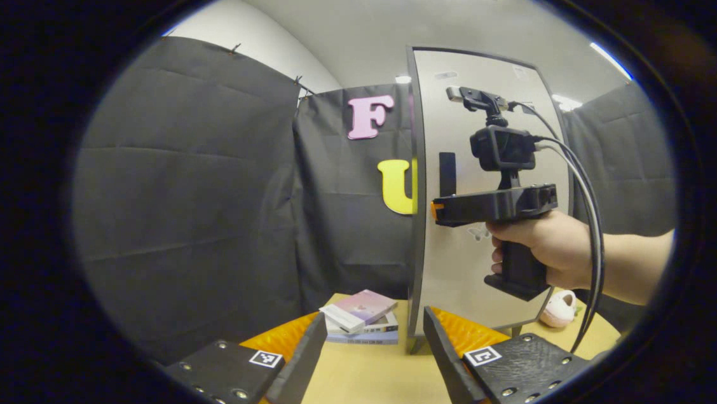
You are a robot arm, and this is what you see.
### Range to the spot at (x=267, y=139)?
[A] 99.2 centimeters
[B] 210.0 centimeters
A

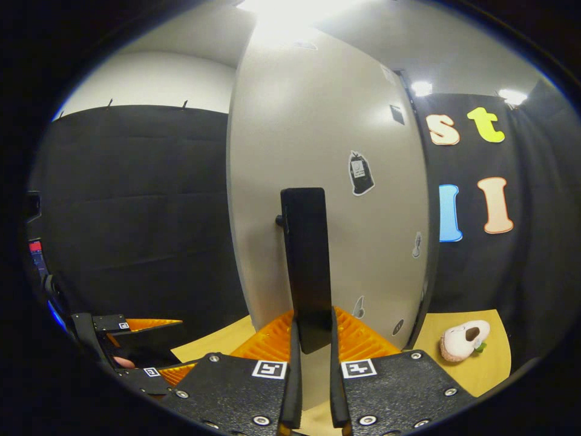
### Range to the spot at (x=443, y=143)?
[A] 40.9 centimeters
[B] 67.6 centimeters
B

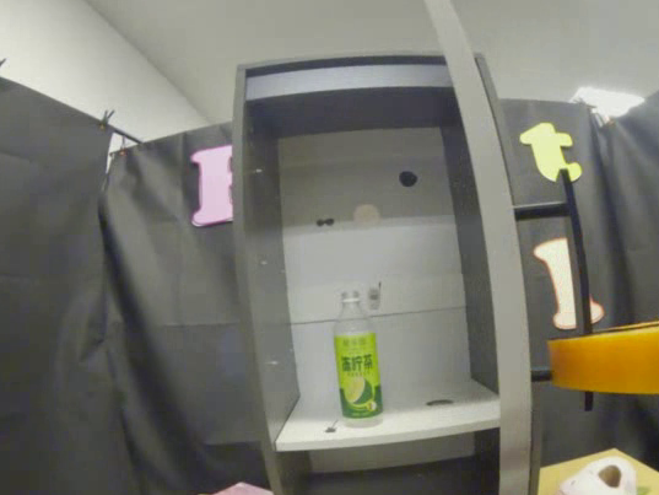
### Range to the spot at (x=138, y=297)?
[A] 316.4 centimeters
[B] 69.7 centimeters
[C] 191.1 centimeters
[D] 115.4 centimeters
D

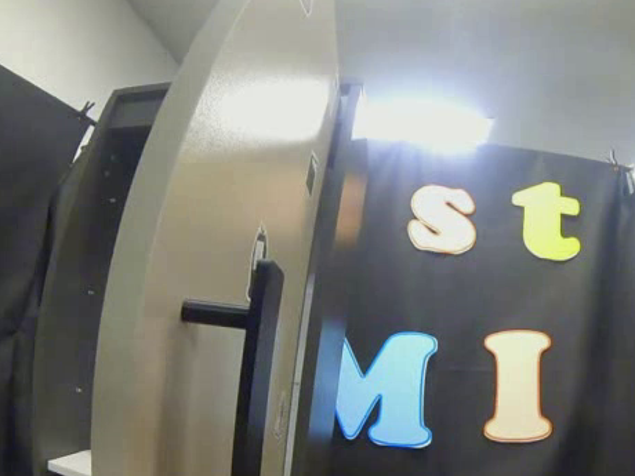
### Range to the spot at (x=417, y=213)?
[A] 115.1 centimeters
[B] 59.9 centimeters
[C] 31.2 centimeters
A

